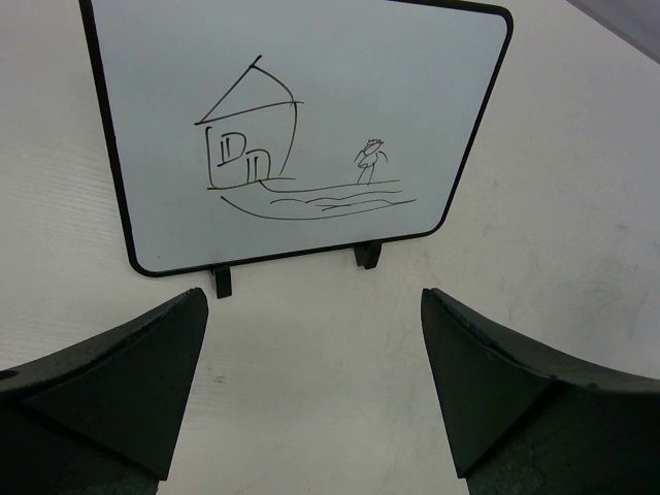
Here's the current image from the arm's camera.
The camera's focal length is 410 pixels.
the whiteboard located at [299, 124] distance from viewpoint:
0.294 m
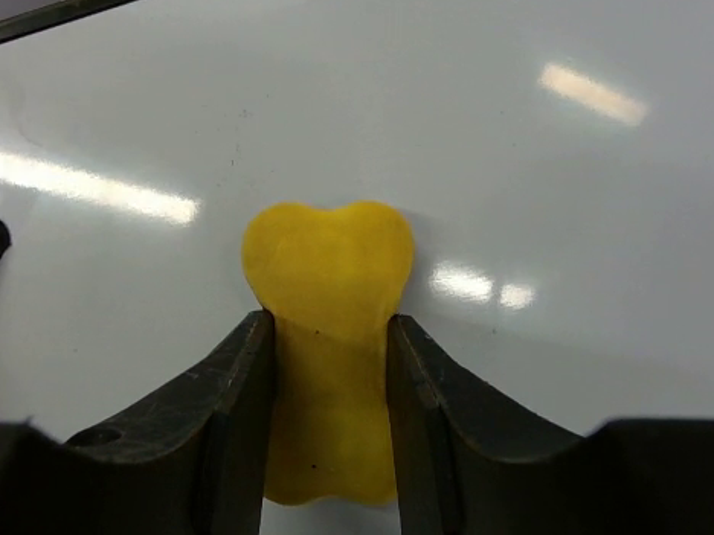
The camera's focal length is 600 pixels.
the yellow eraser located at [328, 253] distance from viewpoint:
0.134 m
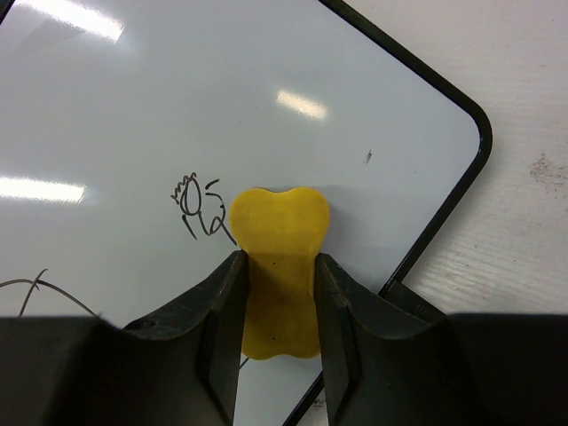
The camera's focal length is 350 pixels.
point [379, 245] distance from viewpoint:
0.162 m
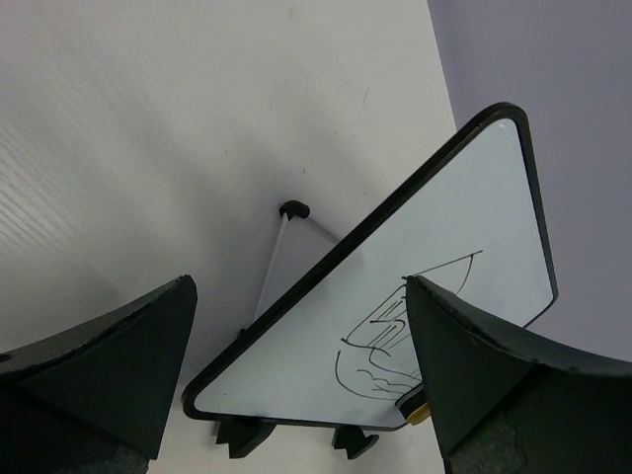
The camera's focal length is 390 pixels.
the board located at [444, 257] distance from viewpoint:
0.217 m
